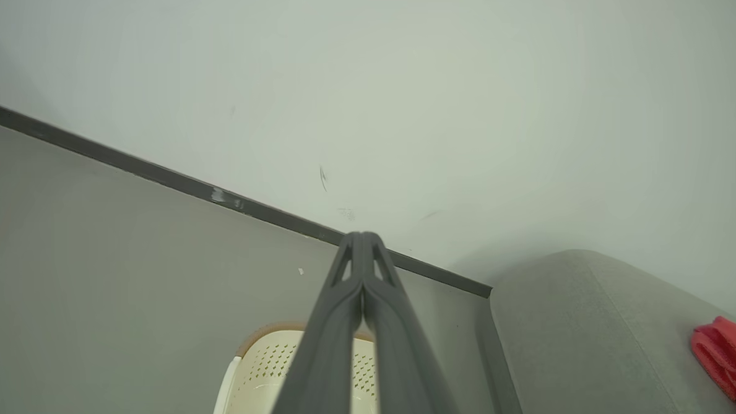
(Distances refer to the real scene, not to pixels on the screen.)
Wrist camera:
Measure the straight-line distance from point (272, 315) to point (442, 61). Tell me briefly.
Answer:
Straight line: 523 mm.
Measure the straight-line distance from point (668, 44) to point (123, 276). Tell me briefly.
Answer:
Straight line: 933 mm.
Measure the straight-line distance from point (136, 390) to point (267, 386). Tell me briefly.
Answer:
Straight line: 172 mm.
